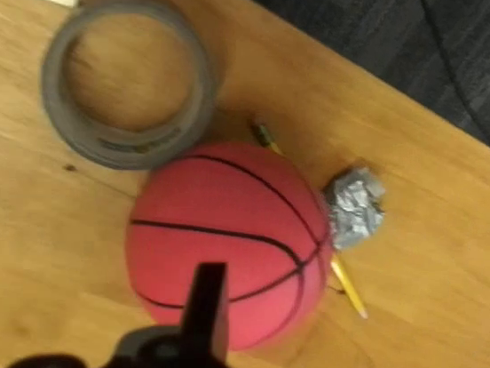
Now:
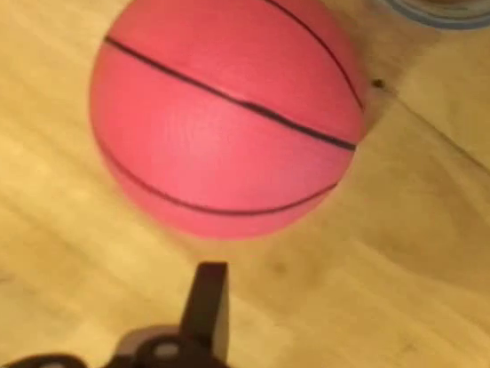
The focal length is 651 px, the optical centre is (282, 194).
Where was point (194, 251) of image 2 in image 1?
out of view
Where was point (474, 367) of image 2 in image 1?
hidden
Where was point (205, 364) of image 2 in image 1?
on the gripper
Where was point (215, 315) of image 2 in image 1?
on the gripper
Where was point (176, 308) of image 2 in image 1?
out of view
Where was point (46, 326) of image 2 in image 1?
out of view
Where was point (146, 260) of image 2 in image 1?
out of view
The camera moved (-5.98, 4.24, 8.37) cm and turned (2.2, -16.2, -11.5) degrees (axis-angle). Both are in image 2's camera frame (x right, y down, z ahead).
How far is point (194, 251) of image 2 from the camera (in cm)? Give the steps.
Match in image 1: out of view, so can't triangulate
Depth by eye ≈ 39.1 cm
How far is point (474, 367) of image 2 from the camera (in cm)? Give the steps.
Match in image 1: hidden, so can't triangulate
Depth by eye ≈ 39.6 cm
